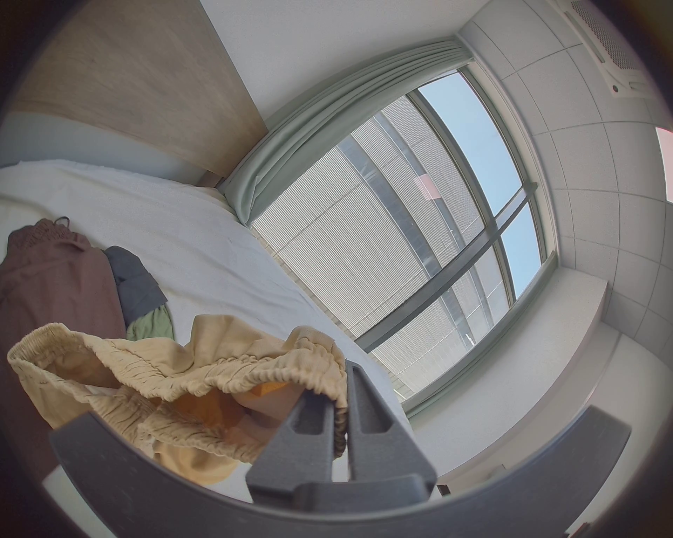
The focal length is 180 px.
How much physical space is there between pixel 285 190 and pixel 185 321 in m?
0.982

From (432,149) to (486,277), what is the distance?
51.41 inches

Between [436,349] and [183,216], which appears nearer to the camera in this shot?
[183,216]

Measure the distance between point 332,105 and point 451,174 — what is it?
3.593 feet

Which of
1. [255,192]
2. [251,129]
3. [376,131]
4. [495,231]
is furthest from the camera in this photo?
[495,231]

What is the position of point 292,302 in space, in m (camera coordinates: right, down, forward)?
(-0.222, 0.169, 0.909)

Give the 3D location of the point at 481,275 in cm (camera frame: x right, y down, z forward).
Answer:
(140.5, 5.8, 145.8)

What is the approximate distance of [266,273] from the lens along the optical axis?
873 millimetres

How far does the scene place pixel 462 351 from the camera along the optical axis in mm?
1612

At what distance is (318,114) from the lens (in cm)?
85.3

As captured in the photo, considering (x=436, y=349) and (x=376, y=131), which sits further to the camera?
(x=436, y=349)

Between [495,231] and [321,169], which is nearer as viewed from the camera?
[321,169]

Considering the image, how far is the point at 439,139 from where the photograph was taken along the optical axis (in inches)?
45.90

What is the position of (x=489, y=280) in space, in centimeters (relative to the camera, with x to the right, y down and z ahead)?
(155.1, 10.7, 149.2)

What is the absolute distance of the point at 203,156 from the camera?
0.648 meters

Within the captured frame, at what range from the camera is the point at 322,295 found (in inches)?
53.65

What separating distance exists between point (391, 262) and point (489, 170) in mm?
1389

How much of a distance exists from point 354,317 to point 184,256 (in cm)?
127.4

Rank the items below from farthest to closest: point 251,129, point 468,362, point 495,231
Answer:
1. point 468,362
2. point 495,231
3. point 251,129

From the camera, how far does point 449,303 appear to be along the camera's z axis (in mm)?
1456

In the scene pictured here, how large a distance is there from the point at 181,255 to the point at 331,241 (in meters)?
0.952

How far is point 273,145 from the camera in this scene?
2.809 feet

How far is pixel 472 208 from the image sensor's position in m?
1.373
